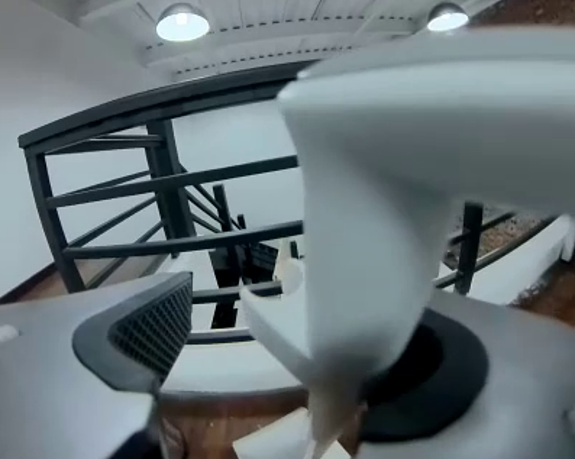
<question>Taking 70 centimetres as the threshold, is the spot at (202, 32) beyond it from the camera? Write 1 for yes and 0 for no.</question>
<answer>1</answer>
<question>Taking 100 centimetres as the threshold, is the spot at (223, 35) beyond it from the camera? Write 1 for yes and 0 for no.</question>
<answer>1</answer>
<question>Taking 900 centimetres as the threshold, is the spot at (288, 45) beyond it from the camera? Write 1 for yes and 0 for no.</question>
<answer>0</answer>
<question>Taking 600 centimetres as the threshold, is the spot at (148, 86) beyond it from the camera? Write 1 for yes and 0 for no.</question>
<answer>0</answer>
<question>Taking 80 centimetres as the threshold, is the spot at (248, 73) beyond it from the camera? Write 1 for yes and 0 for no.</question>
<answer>0</answer>
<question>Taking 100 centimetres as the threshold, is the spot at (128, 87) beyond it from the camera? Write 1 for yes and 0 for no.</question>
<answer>1</answer>
